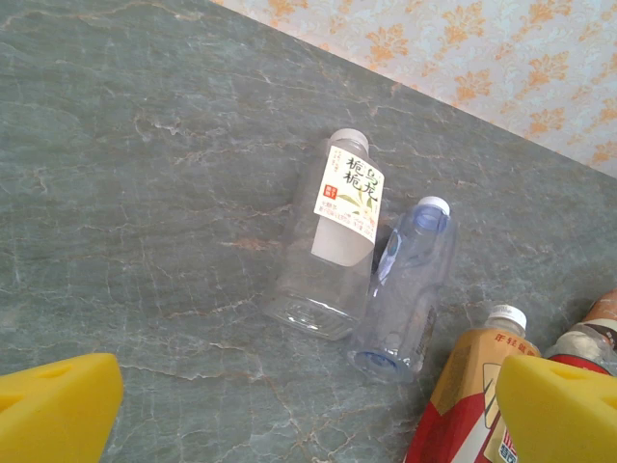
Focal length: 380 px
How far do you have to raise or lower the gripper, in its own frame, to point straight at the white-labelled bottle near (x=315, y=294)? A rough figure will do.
75 mm down.

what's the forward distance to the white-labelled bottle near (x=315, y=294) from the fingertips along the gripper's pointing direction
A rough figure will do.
141 mm.

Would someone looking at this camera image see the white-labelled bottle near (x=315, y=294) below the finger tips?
No.

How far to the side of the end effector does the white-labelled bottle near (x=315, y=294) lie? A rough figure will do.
5 mm right.

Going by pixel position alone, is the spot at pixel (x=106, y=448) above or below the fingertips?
Below.

